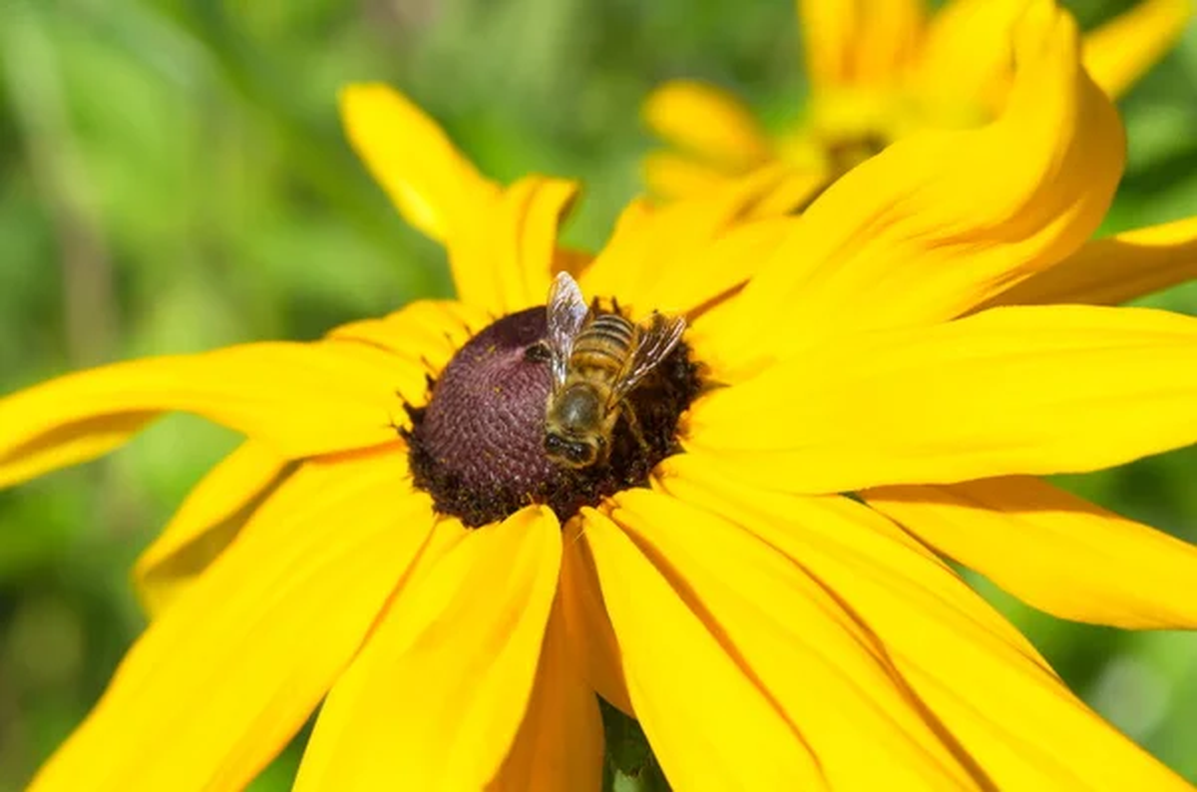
### What would the flower disc floret near column 511, row 429 measure tip to tip? A rough figure will do.
2cm

